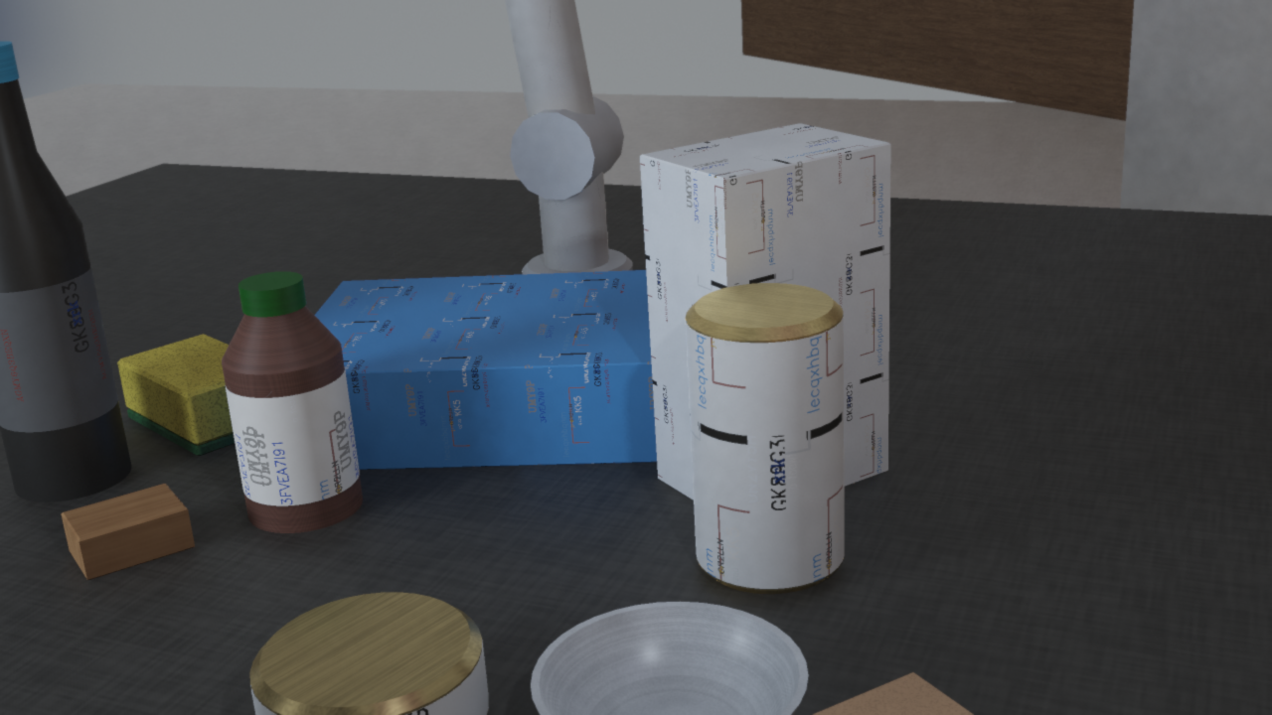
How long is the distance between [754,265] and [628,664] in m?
0.190

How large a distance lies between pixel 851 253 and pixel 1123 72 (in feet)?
13.425

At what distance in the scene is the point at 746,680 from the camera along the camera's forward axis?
52.4 cm

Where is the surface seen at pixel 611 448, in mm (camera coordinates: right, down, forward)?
(-13, 48, 732)

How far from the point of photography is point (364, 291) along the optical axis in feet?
2.803

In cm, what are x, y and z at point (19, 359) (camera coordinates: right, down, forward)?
(-30.9, 0.1, 70.2)

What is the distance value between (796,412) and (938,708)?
0.507ft

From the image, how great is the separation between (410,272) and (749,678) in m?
0.626

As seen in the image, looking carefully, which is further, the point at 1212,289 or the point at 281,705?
the point at 1212,289

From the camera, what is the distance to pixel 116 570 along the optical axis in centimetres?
65.4

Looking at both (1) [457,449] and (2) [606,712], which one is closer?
(2) [606,712]

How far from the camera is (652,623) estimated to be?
54.2 centimetres

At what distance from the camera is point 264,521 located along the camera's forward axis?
2.242 feet

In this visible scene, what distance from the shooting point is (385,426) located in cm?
73.5

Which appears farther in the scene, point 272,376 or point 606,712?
point 272,376

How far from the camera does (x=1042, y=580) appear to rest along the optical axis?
23.64 inches

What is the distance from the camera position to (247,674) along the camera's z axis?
0.567 meters
